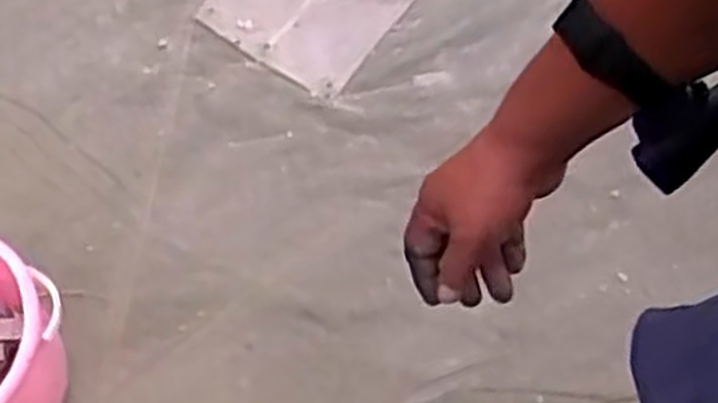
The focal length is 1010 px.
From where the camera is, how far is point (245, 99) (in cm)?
160.2

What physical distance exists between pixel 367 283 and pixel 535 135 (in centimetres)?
87.4

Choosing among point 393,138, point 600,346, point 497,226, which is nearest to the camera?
point 497,226

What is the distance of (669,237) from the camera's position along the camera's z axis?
4.620ft

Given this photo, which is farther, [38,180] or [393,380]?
[38,180]

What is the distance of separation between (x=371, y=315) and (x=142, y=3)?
2.225ft

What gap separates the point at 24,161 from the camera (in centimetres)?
160.4

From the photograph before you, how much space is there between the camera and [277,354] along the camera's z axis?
1430 mm

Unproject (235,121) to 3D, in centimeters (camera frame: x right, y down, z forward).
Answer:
(-19.4, -12.6, 158.9)

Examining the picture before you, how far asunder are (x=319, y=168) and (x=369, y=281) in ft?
0.658

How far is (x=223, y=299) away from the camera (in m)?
1.475

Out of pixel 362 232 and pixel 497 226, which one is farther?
pixel 362 232

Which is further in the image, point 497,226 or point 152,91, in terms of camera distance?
point 152,91

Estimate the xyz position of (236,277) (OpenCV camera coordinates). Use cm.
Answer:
(-18.1, 11.3, 148.8)

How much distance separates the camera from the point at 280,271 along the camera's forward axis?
58.53 inches

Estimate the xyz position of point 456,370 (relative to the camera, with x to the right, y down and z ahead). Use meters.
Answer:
(0.134, 0.233, 1.396)

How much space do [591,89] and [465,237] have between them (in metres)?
0.122

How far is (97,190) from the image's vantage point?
1.562m

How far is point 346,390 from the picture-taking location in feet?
4.593

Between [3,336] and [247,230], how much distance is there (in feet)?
1.278

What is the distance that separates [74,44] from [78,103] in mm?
114

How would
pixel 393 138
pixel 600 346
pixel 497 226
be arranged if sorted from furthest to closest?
pixel 393 138
pixel 600 346
pixel 497 226

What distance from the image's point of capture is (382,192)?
151.3 centimetres
